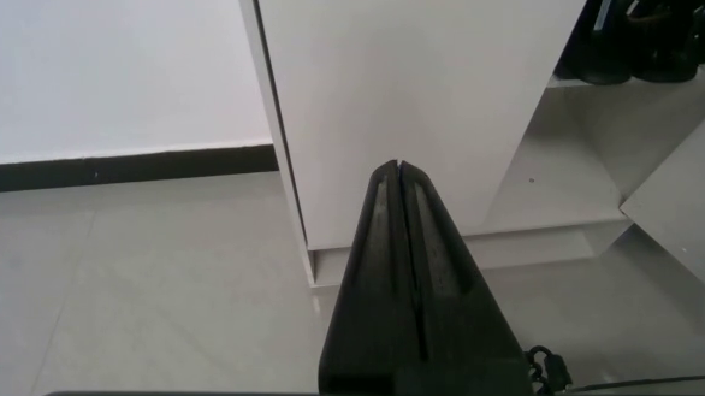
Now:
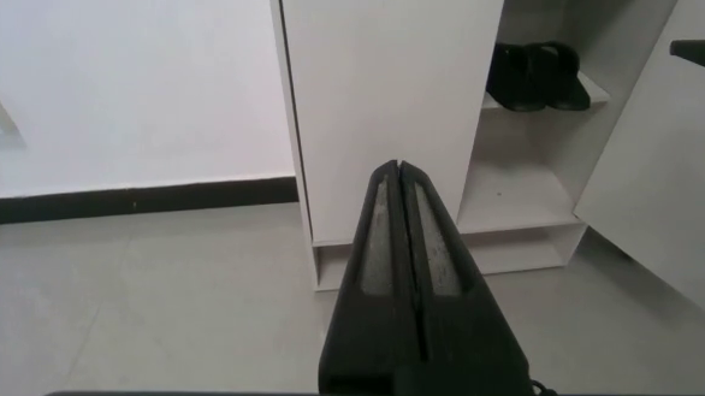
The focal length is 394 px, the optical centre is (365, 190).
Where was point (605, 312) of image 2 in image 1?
[639, 316]
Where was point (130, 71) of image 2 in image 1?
[59, 14]
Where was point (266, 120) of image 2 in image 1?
[246, 79]
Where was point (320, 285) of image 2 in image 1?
[317, 282]
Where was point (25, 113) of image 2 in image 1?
out of view
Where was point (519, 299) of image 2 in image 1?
[541, 298]
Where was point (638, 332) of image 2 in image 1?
[674, 342]
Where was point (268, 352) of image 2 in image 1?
[256, 359]
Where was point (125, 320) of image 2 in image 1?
[92, 318]
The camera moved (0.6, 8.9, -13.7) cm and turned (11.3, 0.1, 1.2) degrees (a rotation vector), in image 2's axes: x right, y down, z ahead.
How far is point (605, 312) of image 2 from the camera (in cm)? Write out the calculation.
In image 1: (639, 316)
Lens distortion: small
With the camera's turn undone = (639, 316) rotated by (-11.3, -0.1, -1.2) degrees = (666, 402)
Disparity in y = 402 - 312 = 90 px
Pixels from centre = 402 - 190 = 212 px
Depth = (focal length * move down - pixels from centre * move ahead) / disparity = (394 * 8.9 - 212 * (-13.7)) / 90 = (3506.6 - (-2904.4)) / 90 = 6411 / 90 = 71.2 cm
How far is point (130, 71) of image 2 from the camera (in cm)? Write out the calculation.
In image 1: (59, 14)
Lens distortion: small
With the camera's turn undone = (59, 14) rotated by (-11.3, -0.1, -1.2) degrees = (74, 106)
Disparity in x = 74 - 130 = -56 px
Pixels from centre = 74 - 365 = -291 px
Depth = (focal length * move right - pixels from centre * move ahead) / disparity = (394 * 0.6 - (-291) * (-13.7)) / (-56) = (236.4 - 3986.7) / (-56) = -3750.3 / (-56) = 67.0 cm
